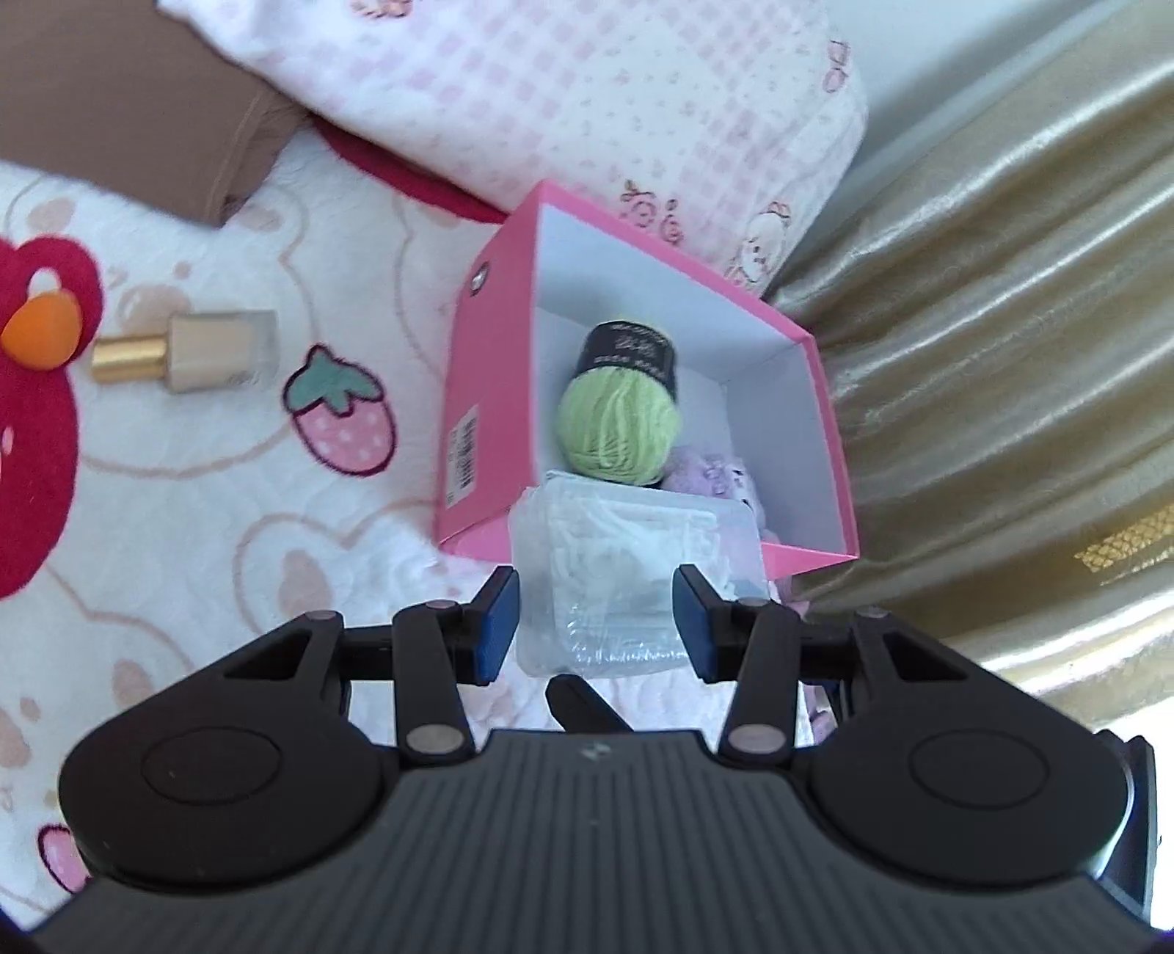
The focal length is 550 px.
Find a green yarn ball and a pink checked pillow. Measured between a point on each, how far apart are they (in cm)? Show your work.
Green yarn ball: pixel (617, 425), depth ≈ 33.3 cm
Pink checked pillow: pixel (711, 120), depth ≈ 42.6 cm
Difference across the image ≈ 30.2 cm
Depth difference = 42.6 - 33.3 = 9.3 cm
Straight-line distance = sqrt(difference across the image^2 + depth difference^2) = sqrt(30.2^2 + 9.3^2) = 31.6 cm
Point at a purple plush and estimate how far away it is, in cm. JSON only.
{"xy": [690, 472], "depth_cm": 36.9}
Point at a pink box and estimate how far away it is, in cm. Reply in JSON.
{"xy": [564, 266], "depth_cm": 37.3}
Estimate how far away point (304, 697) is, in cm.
6.4
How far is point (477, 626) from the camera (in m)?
0.109
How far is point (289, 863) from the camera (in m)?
0.037
